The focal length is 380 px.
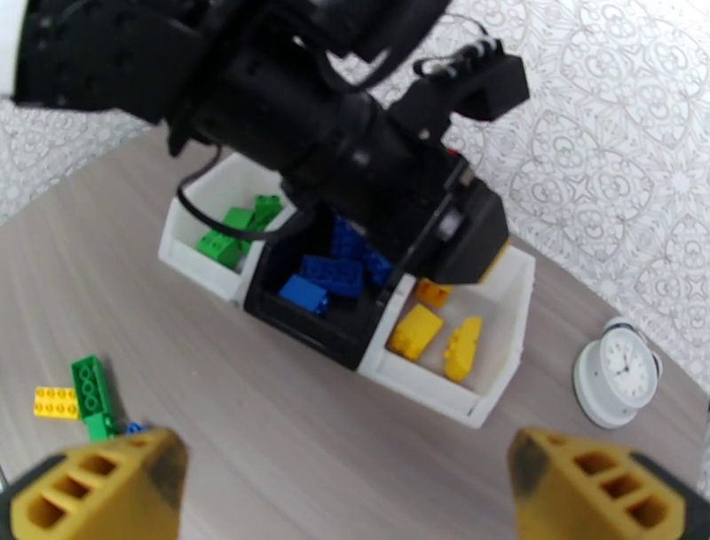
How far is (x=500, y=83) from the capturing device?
0.576ft

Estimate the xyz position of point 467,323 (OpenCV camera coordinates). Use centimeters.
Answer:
(11.3, 4.9, 35.2)

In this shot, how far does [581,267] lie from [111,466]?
58.8 centimetres

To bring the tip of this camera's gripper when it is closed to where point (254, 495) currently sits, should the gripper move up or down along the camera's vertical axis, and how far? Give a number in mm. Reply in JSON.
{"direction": "down", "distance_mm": 131}

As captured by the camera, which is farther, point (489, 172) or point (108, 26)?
point (489, 172)

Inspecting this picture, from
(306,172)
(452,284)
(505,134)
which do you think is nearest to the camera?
(306,172)

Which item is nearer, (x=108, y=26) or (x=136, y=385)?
(x=108, y=26)

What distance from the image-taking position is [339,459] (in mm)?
286

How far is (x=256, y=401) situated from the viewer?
1.017 feet

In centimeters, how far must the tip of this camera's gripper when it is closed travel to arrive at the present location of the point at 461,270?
13.2

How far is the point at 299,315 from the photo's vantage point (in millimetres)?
322

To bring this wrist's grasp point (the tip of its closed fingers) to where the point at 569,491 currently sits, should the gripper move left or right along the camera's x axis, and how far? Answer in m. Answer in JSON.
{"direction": "right", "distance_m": 0.046}

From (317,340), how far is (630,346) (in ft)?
1.199

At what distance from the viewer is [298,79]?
0.130 metres

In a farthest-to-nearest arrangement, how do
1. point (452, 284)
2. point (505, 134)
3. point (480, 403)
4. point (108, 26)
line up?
point (505, 134) > point (480, 403) > point (452, 284) > point (108, 26)

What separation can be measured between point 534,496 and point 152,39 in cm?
17.4

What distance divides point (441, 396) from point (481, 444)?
0.241ft

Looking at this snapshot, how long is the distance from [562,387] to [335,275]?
11.20 inches

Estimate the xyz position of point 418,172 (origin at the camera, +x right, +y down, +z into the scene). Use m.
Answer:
(0.032, -0.049, 0.175)

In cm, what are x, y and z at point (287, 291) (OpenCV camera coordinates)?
(-6.0, 1.7, 34.8)

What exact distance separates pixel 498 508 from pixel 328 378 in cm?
20.5

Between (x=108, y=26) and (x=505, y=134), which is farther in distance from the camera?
(x=505, y=134)

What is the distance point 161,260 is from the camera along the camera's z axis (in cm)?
39.4

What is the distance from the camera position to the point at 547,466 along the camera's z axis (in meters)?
0.071

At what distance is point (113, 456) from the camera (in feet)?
0.219

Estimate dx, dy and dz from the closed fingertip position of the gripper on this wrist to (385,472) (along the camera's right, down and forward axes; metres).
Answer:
(0.026, 0.119, 0.193)

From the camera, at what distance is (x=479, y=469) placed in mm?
289
